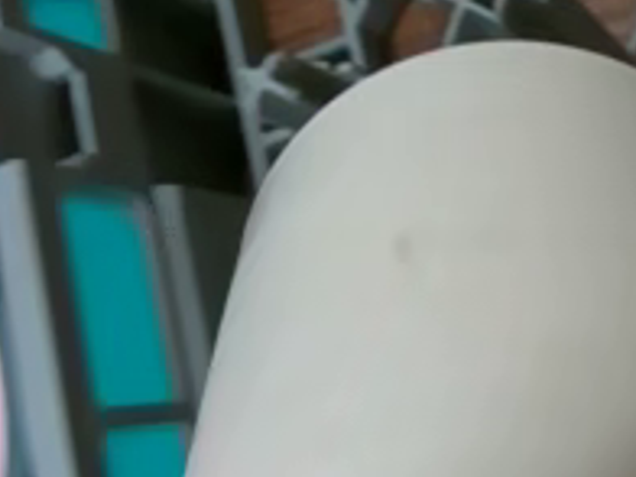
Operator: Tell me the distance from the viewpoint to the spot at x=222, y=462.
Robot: Approximately 8.9 centimeters.
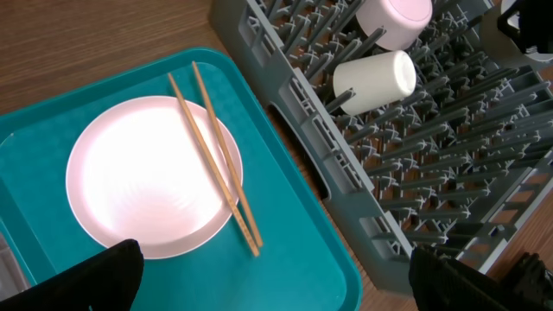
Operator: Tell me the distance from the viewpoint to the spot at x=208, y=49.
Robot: Approximately 37.5 centimeters.
